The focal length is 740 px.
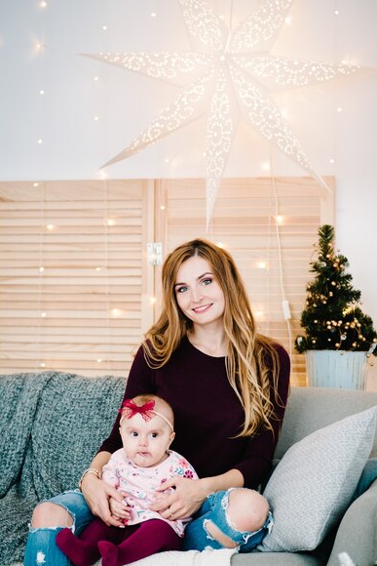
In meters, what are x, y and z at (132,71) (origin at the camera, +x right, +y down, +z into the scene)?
(-0.25, -0.97, 3.38)

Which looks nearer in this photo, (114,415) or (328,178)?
(114,415)

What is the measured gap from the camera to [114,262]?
355 centimetres

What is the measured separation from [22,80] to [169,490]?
98.2 inches

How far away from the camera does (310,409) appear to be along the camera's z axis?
2311mm

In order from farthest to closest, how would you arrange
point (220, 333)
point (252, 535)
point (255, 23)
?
point (255, 23) > point (220, 333) > point (252, 535)

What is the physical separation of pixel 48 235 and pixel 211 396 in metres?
1.75

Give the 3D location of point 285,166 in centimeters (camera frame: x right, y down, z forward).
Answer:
(46, -55, 345)

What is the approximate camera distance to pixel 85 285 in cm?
358

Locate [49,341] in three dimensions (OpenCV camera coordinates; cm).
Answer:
(-68, 28, 358)

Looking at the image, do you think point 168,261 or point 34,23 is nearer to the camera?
point 168,261

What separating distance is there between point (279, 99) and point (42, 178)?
1210mm

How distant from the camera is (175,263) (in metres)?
2.25

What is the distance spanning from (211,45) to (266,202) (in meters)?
0.76

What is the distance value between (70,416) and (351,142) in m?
1.84

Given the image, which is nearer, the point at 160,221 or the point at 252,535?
the point at 252,535

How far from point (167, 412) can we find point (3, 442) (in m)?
0.82

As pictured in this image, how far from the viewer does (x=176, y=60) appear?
3.38 m

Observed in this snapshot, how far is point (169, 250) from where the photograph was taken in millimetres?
3483

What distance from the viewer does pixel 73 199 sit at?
11.8ft

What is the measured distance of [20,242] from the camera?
3.62m

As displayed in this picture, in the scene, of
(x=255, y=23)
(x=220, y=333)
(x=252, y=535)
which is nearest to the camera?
(x=252, y=535)

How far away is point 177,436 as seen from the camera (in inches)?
82.6
